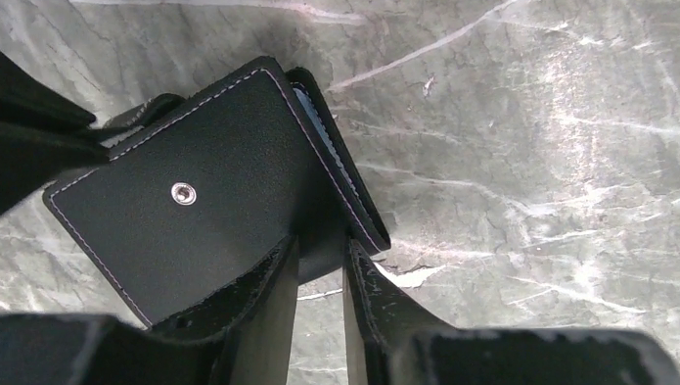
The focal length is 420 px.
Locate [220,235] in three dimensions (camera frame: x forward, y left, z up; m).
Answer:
(0.150, 0.043, -0.015)

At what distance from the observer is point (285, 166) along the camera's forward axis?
0.447 feet

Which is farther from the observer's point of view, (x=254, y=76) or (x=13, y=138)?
(x=254, y=76)

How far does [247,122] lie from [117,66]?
5.9cm

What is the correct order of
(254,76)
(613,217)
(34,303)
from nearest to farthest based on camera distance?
(254,76) → (613,217) → (34,303)

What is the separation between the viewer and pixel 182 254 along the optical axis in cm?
15.4

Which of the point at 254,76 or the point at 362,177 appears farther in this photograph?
the point at 362,177

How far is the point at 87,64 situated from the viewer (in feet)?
0.495

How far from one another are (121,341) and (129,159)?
12.0cm

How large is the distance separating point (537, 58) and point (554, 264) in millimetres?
78

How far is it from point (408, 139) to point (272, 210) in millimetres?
53

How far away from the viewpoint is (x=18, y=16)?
14.7cm

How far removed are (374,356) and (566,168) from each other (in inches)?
5.12

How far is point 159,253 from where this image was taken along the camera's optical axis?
0.155 metres

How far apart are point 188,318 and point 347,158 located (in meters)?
0.088

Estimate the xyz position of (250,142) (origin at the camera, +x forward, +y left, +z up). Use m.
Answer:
(0.134, 0.028, 0.016)

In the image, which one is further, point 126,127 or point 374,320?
point 126,127

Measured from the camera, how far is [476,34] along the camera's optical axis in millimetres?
134

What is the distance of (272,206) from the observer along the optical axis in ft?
0.469

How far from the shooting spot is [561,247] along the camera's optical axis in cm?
15.8

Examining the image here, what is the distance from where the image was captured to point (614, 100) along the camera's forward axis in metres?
0.137

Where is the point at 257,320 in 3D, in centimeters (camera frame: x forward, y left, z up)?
(7.6, 1.5, -2.3)

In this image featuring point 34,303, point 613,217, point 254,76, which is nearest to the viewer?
point 254,76
